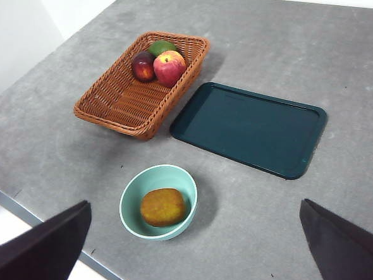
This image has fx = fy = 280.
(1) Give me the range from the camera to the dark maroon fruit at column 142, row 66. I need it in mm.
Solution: about 632 millimetres
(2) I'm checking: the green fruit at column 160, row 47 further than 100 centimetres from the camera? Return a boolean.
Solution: false
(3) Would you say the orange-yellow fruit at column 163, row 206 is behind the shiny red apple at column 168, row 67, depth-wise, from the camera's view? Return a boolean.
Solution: false
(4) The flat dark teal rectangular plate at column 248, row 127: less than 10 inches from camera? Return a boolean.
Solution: false
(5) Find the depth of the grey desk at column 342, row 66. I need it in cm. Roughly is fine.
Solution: about 58 centimetres
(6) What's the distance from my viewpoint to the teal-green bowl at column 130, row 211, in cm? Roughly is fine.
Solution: about 44 centimetres
